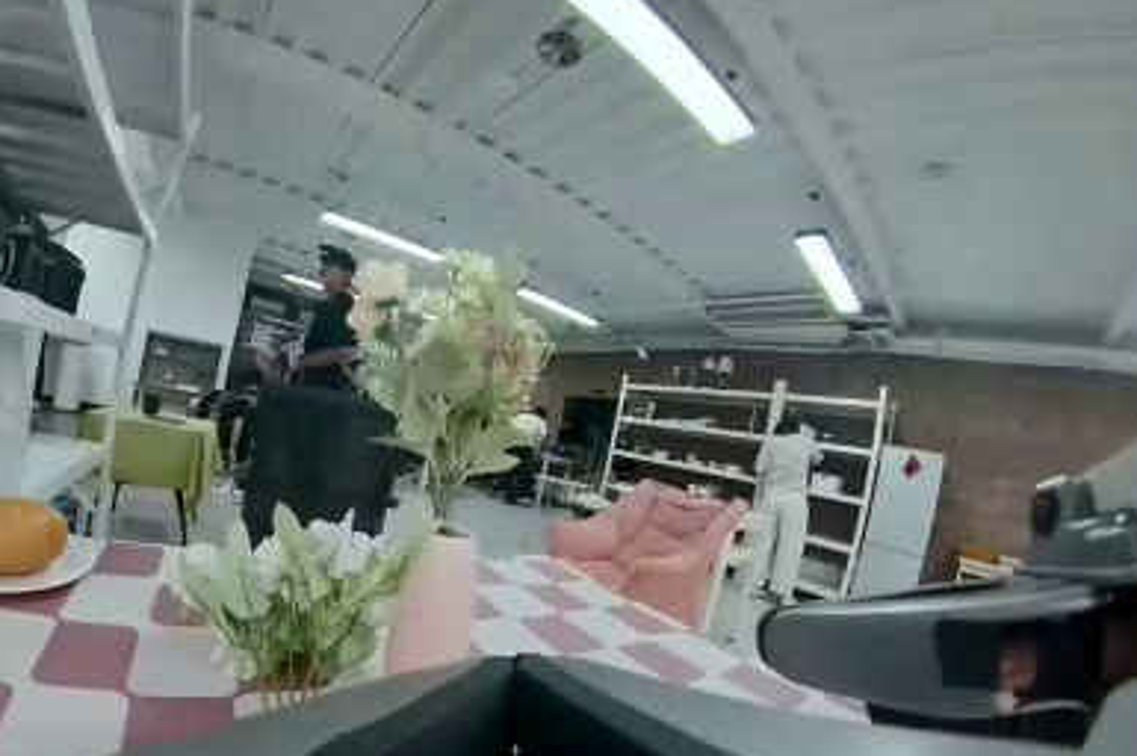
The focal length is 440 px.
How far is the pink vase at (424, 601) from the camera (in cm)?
29.5
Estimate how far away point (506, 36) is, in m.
1.752
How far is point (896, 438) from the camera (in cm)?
337.0
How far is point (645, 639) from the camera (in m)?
0.474
